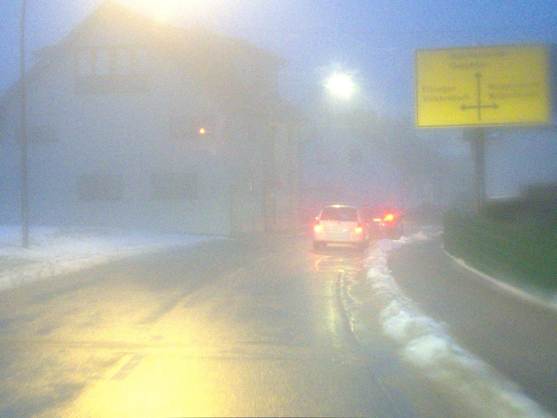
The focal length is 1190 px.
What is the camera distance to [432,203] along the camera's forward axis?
83.3 feet

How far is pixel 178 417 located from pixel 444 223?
17644mm

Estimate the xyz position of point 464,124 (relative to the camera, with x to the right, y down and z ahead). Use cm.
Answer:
(392, -177, 2517)

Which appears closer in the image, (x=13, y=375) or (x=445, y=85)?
(x=13, y=375)

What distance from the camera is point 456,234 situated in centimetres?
2524

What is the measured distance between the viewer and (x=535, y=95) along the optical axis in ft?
81.4

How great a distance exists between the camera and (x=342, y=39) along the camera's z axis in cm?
2531

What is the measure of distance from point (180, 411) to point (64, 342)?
12.5 ft

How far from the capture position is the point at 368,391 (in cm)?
935

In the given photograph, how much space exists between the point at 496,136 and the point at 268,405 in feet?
56.9

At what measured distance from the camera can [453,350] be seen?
1071 cm

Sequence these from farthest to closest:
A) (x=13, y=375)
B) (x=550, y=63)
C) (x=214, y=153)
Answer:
(x=214, y=153) > (x=550, y=63) > (x=13, y=375)

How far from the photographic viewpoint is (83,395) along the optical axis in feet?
29.2

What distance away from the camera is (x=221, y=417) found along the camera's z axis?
26.5ft

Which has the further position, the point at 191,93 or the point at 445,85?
the point at 191,93

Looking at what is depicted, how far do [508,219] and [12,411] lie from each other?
61.3 ft

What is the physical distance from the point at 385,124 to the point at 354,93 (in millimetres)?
936

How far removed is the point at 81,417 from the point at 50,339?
4.21 metres

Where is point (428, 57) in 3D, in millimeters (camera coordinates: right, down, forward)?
(3171, -3171, 25270)

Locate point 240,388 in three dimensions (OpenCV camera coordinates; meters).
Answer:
(-0.30, 1.40, 9.42)

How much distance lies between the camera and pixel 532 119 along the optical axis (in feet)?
81.4

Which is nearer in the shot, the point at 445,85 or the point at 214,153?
the point at 445,85

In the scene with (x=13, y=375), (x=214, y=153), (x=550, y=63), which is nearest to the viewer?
(x=13, y=375)
